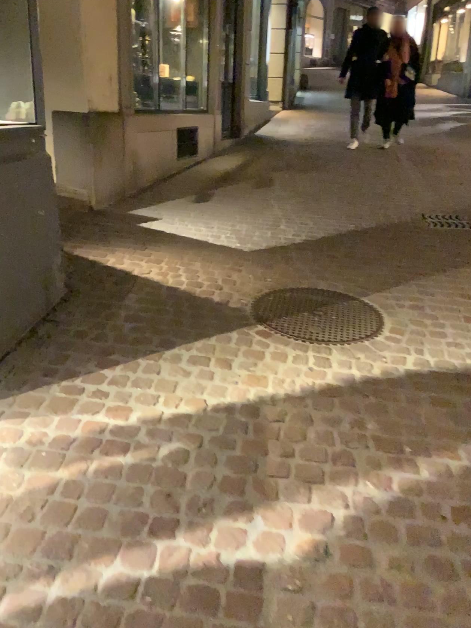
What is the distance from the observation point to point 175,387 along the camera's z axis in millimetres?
2430

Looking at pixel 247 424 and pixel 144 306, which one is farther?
pixel 144 306

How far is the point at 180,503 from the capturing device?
1844 millimetres

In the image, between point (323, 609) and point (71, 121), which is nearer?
point (323, 609)

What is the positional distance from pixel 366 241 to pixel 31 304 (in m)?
2.48

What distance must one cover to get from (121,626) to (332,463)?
0.88m

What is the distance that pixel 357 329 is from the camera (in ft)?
9.86

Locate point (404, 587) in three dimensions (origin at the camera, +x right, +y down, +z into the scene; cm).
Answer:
(45, 72, 159)

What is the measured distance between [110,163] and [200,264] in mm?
1721

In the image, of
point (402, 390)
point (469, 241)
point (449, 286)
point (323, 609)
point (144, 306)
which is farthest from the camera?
point (469, 241)

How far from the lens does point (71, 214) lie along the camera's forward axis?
179 inches

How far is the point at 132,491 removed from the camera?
189 cm

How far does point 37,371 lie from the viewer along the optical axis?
8.20ft

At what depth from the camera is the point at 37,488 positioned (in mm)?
1875

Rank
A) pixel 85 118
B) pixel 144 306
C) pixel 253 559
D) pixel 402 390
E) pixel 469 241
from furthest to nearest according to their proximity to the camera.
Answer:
pixel 85 118
pixel 469 241
pixel 144 306
pixel 402 390
pixel 253 559

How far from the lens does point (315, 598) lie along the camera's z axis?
154cm

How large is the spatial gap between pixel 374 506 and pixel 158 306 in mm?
1638

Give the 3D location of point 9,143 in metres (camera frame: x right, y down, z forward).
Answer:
(-0.99, -0.74, 2.60)

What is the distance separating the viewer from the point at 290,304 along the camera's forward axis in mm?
3248

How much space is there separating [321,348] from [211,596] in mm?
1453

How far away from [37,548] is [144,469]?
0.43 metres

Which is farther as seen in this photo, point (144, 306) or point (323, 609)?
point (144, 306)

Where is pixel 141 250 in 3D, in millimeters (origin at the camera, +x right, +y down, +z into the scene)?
(-616, -416, 3901)
